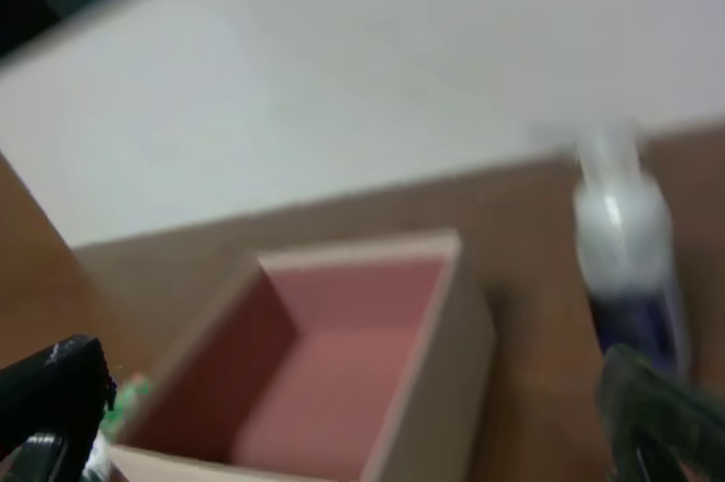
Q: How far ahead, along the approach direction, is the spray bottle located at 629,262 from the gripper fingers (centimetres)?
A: About 14.0 centimetres
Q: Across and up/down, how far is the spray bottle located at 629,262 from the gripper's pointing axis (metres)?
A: 0.137 metres to the right, 0.060 metres down
